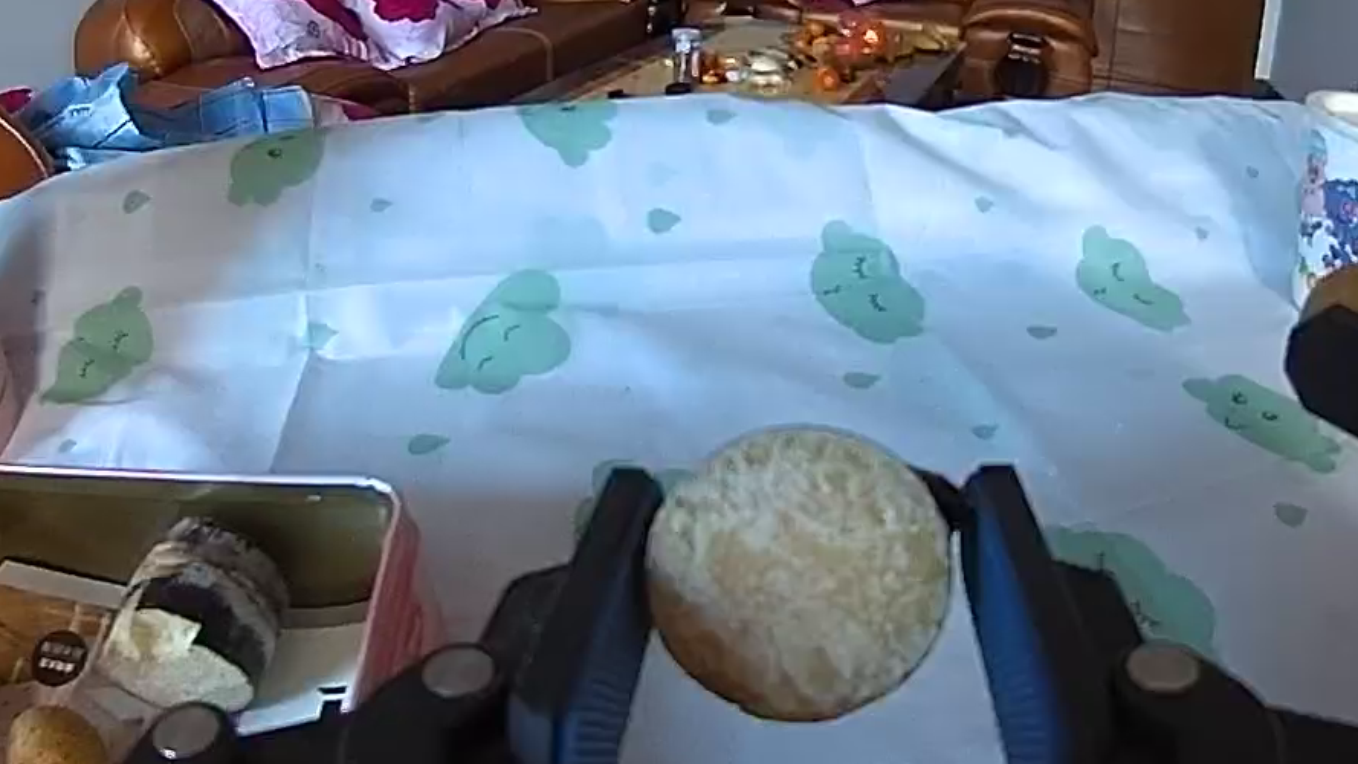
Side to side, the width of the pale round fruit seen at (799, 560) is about 3.3cm.
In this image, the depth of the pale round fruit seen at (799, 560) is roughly 9.7cm.
